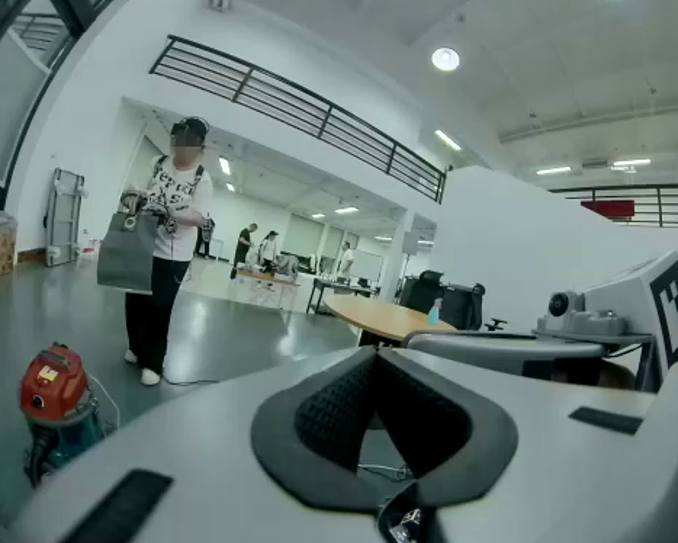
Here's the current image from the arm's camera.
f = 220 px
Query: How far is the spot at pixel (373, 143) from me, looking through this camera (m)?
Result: The spot at pixel (373, 143) sits about 3.914 meters away.
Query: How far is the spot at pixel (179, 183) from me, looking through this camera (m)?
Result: The spot at pixel (179, 183) sits about 1.217 meters away.
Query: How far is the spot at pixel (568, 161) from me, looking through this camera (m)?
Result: The spot at pixel (568, 161) sits about 4.228 meters away.
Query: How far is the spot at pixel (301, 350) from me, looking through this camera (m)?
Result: The spot at pixel (301, 350) sits about 2.351 meters away.
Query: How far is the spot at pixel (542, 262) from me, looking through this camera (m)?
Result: The spot at pixel (542, 262) sits about 2.484 meters away.
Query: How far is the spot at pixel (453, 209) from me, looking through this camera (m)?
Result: The spot at pixel (453, 209) sits about 4.186 meters away.
